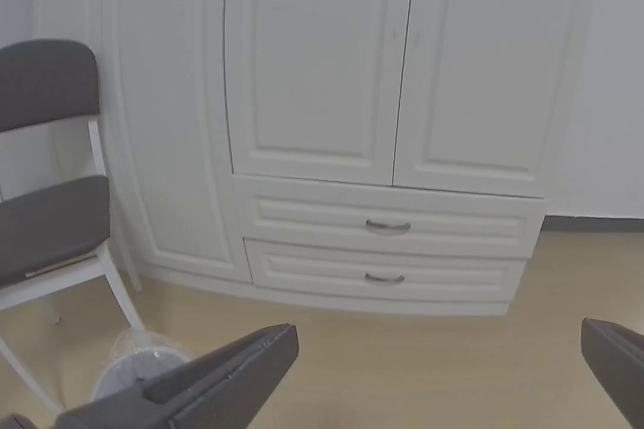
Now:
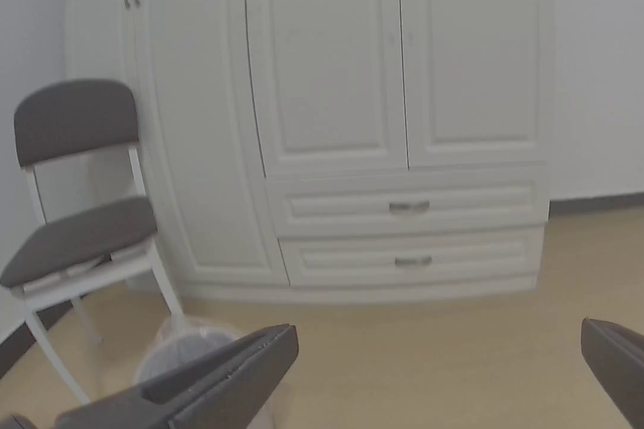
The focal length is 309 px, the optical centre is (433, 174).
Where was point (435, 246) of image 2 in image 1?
[410, 265]
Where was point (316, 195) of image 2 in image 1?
[287, 200]
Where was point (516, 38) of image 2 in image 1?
[539, 60]
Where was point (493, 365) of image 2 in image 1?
[453, 397]
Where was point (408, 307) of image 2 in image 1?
[374, 319]
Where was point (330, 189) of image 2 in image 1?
[303, 196]
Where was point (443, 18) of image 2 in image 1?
[459, 22]
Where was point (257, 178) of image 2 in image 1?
[224, 172]
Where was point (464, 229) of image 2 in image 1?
[444, 255]
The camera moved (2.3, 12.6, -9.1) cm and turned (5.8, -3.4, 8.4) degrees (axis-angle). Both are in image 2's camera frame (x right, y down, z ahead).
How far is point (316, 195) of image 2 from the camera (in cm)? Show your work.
In image 1: (287, 200)
Lens distortion: too large to triangulate
Estimated depth: about 80.7 cm
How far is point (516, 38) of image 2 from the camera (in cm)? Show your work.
In image 1: (539, 60)
Lens distortion: too large to triangulate
Estimated depth: about 73.3 cm
